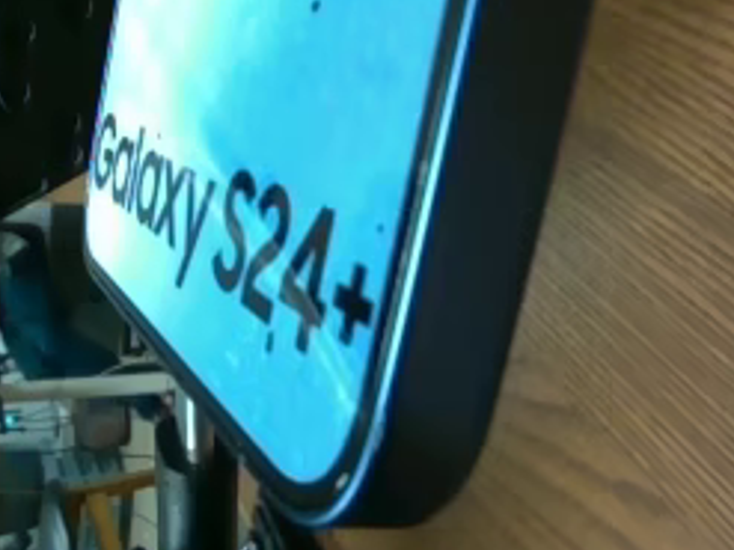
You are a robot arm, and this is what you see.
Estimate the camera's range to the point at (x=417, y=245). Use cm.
It's about 5.1 cm away.
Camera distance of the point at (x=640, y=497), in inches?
I'd estimate 12.8 in.
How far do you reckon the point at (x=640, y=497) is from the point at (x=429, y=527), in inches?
roughly 5.4 in
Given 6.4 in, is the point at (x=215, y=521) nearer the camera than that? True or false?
true
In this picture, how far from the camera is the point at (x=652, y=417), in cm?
The camera is 32.1 cm from the point at (x=652, y=417).
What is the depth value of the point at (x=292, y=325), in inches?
The camera is 2.4 in from the point at (x=292, y=325).
